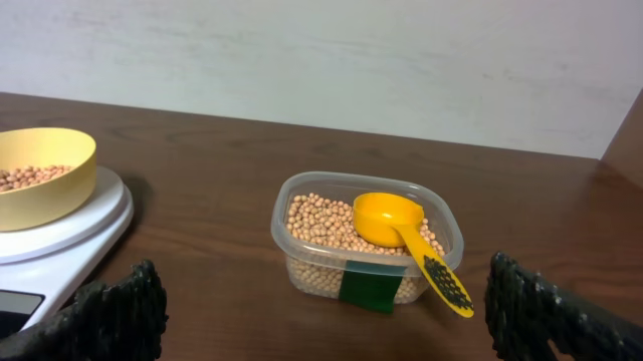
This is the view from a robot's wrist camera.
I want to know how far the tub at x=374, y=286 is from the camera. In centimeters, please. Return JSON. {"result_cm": 26.5}
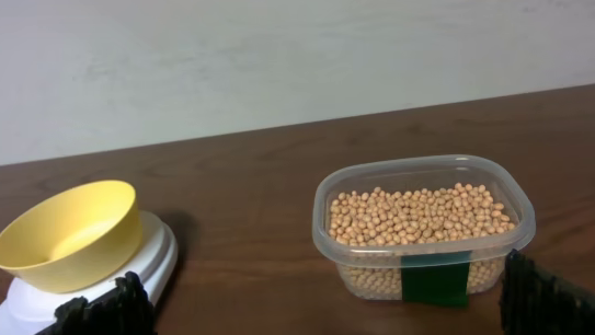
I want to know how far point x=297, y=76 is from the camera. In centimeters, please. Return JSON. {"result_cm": 58.8}
